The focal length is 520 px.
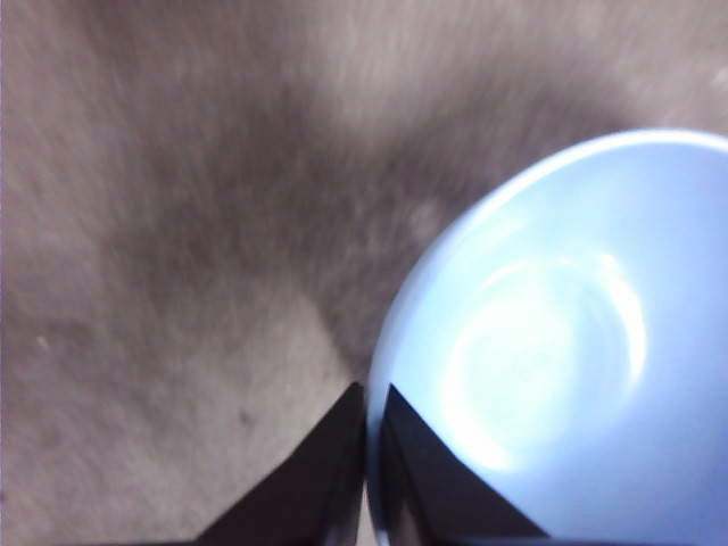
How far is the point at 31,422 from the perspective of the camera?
155 millimetres

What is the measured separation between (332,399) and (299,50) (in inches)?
4.45

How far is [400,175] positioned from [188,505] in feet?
0.41

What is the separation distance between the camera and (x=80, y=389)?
0.516 ft

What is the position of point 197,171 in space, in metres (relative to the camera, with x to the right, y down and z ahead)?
(-0.054, -0.032, 0.161)

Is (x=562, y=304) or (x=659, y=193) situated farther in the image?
(x=562, y=304)

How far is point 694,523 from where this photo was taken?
148mm

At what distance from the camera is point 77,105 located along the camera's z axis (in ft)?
0.51

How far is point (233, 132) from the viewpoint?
16.2 cm

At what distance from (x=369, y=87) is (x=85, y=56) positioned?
8.5cm

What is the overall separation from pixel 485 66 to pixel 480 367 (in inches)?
3.95

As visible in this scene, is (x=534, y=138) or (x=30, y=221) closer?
(x=30, y=221)

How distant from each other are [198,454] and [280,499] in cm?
10.1

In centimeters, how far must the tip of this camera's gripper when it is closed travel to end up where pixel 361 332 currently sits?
4.9

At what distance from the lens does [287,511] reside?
7.2 cm

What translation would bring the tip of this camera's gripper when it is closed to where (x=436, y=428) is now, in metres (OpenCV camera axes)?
(0.019, 0.018, 0.035)

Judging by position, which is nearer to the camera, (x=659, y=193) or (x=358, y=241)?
(x=659, y=193)

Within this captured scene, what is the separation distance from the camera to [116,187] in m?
0.16

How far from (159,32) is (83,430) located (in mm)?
123

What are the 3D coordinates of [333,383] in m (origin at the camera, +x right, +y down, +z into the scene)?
(-0.013, 0.036, 0.170)

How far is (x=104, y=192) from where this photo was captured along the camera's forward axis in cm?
15.7

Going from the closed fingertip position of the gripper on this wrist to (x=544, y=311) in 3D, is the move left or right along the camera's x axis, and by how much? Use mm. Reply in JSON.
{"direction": "right", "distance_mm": 55}

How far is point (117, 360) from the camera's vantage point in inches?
6.25

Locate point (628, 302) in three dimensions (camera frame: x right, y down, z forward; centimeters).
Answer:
(8.3, 0.9, 16.8)

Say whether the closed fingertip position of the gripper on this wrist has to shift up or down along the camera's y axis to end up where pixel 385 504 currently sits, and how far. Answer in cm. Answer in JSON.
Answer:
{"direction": "down", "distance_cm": 1.8}
